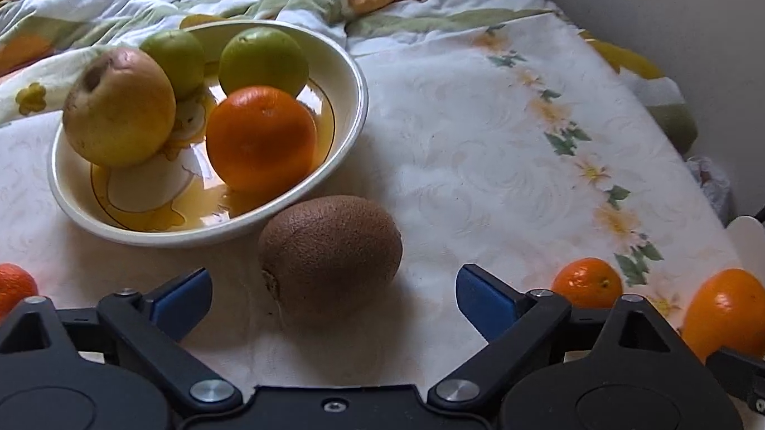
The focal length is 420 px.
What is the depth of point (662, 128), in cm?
40.2
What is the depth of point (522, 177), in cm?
22.3
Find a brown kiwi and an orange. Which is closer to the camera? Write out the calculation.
Brown kiwi: pixel (329, 254), depth ≈ 15.6 cm
Orange: pixel (261, 133), depth ≈ 18.7 cm
Depths: 15.6 < 18.7
Answer: brown kiwi
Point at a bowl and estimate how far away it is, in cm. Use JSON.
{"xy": [172, 201], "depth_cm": 21.2}
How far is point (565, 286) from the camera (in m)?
0.154
